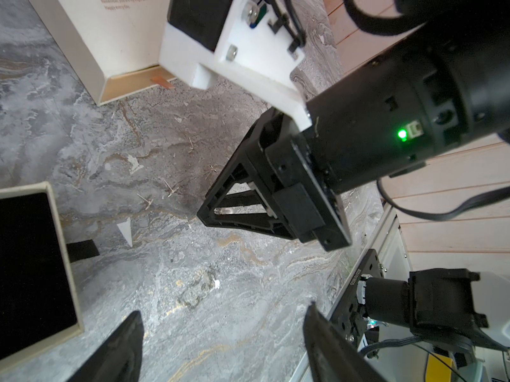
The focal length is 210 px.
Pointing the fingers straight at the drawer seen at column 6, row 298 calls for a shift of 10.3 cm left and 0.2 cm up.
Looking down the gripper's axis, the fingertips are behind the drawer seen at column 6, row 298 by 0.7 cm.
